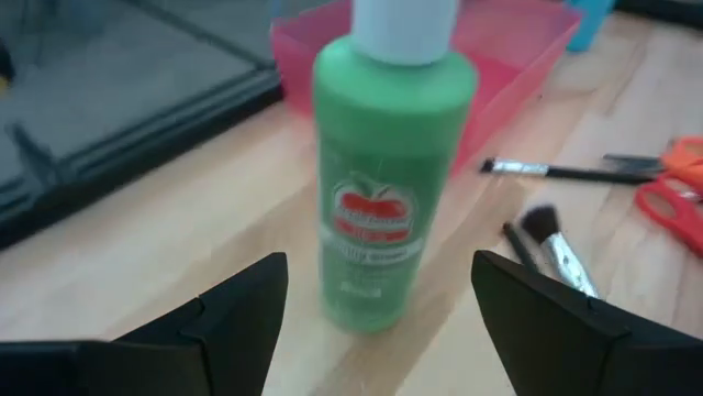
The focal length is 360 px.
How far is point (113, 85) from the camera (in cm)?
190.3
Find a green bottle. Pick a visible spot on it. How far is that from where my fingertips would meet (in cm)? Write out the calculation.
Where the fingertips would meet: pixel (386, 264), depth ≈ 11.0 cm
Green bottle: pixel (393, 83), depth ≈ 9.6 cm
Forward = object depth - fingertip depth = 9.6 - 11.0 = -1.4 cm
Right of the fingertips ≈ 0.1 cm
Down from the fingertips ≈ -5.1 cm
Distance = √(forward² + right² + down²) = √((-1.4)² + 0.1² + (-5.1)²) = 5.3 cm
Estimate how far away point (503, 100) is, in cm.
27.1
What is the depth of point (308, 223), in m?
0.241
